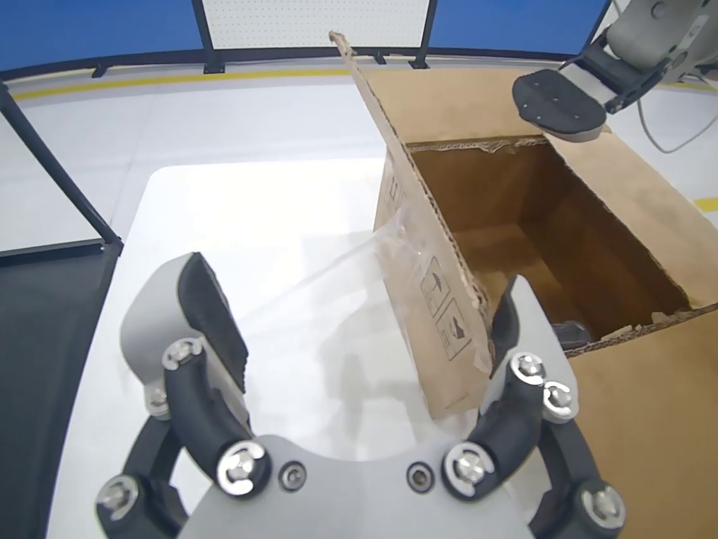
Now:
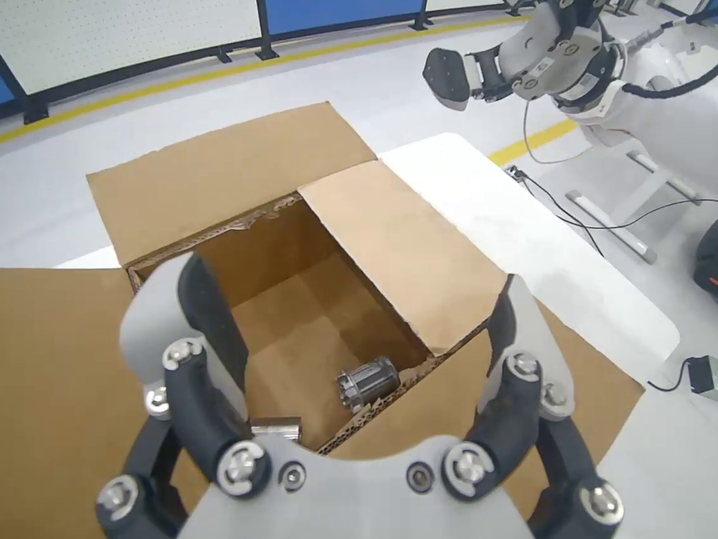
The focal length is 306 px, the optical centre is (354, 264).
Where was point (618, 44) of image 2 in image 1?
out of view
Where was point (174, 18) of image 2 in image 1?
[352, 14]
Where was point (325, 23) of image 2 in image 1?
[483, 47]
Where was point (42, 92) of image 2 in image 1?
[226, 50]
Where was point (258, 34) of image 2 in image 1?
[418, 44]
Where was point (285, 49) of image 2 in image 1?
[436, 63]
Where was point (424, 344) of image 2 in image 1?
[683, 293]
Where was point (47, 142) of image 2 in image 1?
[217, 92]
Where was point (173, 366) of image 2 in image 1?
on the gripper
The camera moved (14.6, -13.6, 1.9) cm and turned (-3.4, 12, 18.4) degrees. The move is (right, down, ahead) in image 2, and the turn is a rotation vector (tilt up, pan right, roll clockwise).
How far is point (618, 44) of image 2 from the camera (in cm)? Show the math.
In image 1: out of view, so can't triangulate
Depth: about 23.8 cm
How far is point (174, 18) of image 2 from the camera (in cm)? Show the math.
In image 1: (352, 14)
Lens distortion: too large to triangulate
Depth: about 177.0 cm
